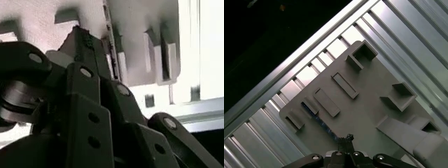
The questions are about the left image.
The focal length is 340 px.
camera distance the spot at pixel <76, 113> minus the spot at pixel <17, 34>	-15.1 centimetres
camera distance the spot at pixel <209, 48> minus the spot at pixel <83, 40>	12.3 centimetres
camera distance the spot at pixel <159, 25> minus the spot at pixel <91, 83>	13.8 centimetres
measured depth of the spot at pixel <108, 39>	25.8 centimetres
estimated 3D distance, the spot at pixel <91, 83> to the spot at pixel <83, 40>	4.1 centimetres
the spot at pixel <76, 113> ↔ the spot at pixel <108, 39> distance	16.9 centimetres
